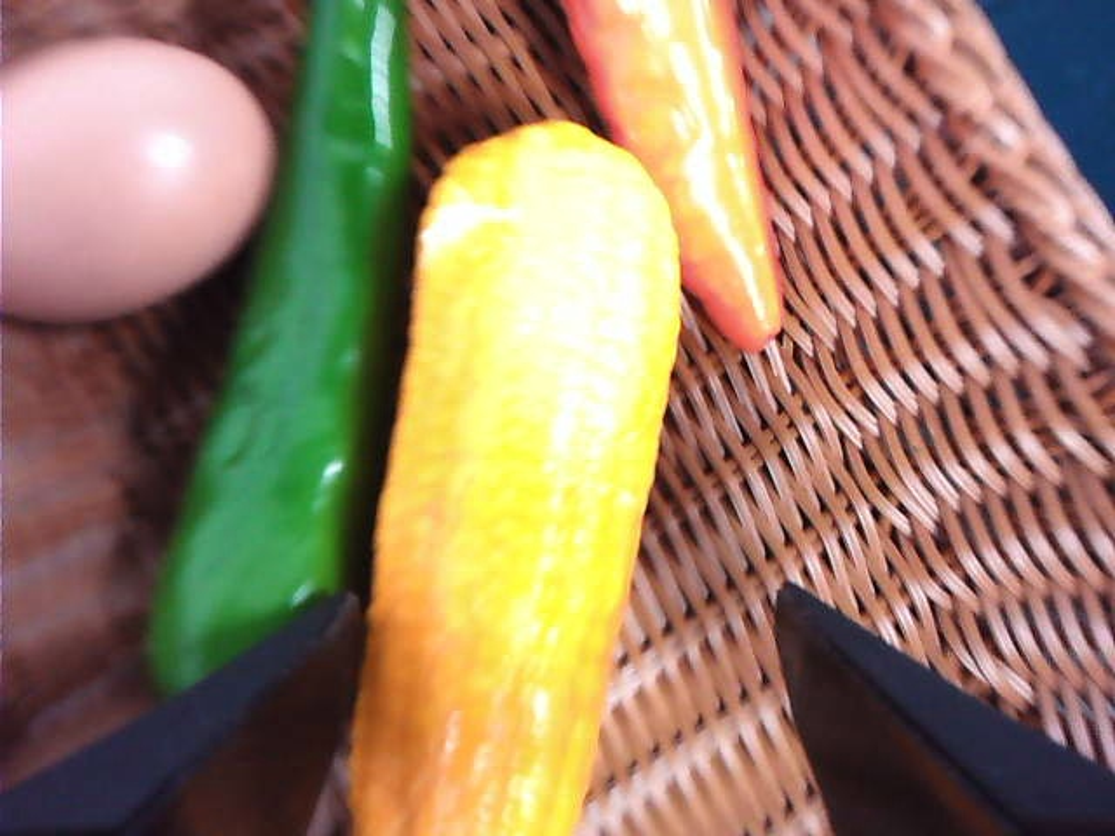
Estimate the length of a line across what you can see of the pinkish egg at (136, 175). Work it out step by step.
Real span ≈ 4.6 cm
Edge pixels: (136, 40), (136, 309)
Apparent span = 309 - 40 = 269 px
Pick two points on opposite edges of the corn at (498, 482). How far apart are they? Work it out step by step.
Real span ≈ 4.2 cm
Edge pixels: (388, 467), (645, 504)
Apparent span = sqrt((645 - 388)^2 + (504 - 467)^2) = 260 px
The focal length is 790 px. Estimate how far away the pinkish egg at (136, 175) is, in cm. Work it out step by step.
Distance = focal length * real span / apparent span = 790 * 4.6 / 269 = 13.5 cm
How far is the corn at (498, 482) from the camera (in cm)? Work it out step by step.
Distance = focal length * real span / apparent span = 790 * 4.2 / 260 = 12.8 cm
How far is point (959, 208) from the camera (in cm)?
13.7
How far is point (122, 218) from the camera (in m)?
0.138
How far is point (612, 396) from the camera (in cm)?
12.2
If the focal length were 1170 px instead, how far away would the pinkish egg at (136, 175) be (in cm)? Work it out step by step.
Distance = focal length * real span / apparent span = 1170 * 4.6 / 269 = 20.0 cm
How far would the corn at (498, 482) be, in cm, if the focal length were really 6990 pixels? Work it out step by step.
Distance = focal length * real span / apparent span = 6990 * 4.2 / 260 = 112.9 cm
